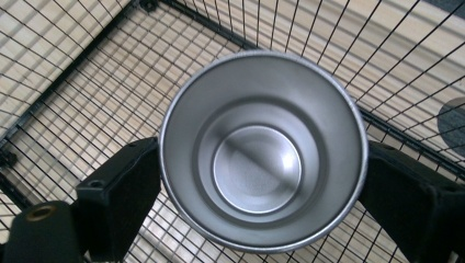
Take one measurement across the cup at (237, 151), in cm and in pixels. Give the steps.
Actual span ≈ 6.9 cm
Edges: (160, 151), (366, 151)
Apparent span = 366 − 160 = 206 px
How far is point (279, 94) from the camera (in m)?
0.097
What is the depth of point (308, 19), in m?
0.203
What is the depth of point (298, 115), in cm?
9.9
